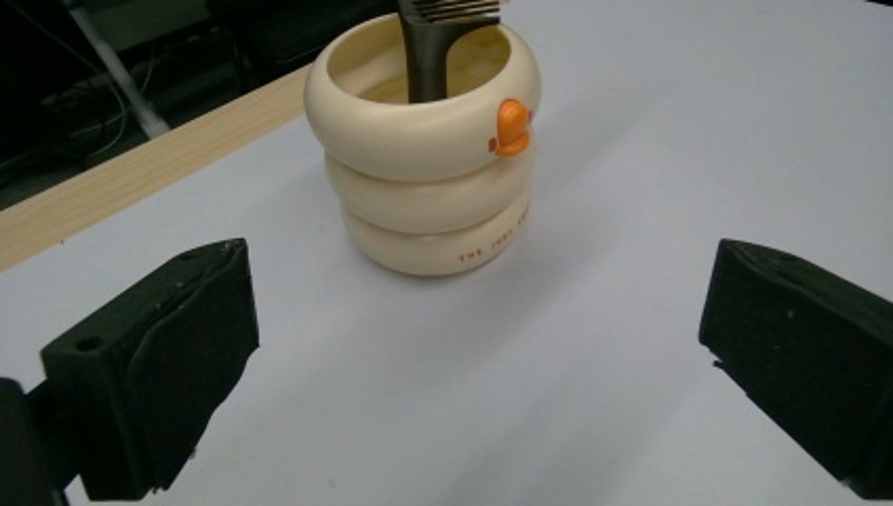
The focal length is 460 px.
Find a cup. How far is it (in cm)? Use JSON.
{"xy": [428, 163], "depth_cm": 17.7}
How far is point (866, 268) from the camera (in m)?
0.23
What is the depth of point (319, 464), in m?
0.18
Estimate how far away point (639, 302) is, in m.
0.22
